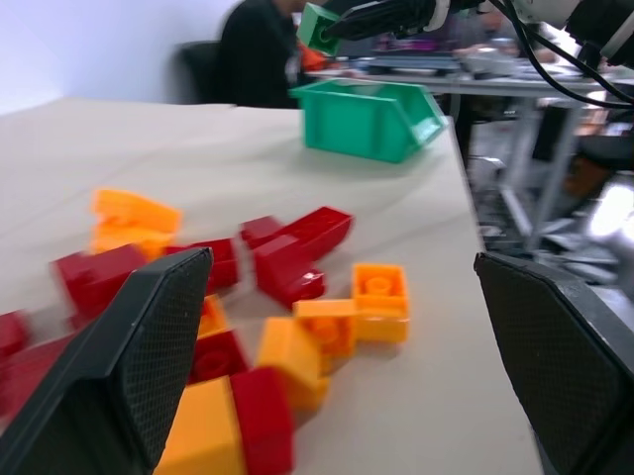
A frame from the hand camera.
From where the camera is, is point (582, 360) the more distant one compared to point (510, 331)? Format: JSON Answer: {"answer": false}
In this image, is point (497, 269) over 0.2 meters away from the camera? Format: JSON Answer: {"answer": false}
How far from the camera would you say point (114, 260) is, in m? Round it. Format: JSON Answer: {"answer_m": 0.22}
